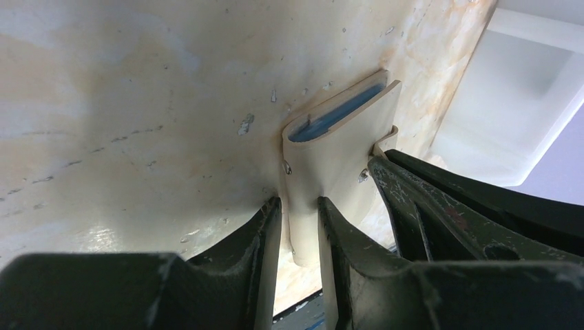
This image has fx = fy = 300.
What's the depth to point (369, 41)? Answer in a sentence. The distance from the camera to point (369, 41) comes out to 13.5 cm.
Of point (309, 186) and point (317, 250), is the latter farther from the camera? Yes.
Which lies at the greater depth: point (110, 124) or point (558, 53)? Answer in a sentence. Between point (110, 124) and point (558, 53), the more distant from the lens is point (558, 53).
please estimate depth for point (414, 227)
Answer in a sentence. The depth at point (414, 227) is 14.2 cm.
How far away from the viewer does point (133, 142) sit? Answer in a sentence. The depth of point (133, 142) is 8.4 cm.
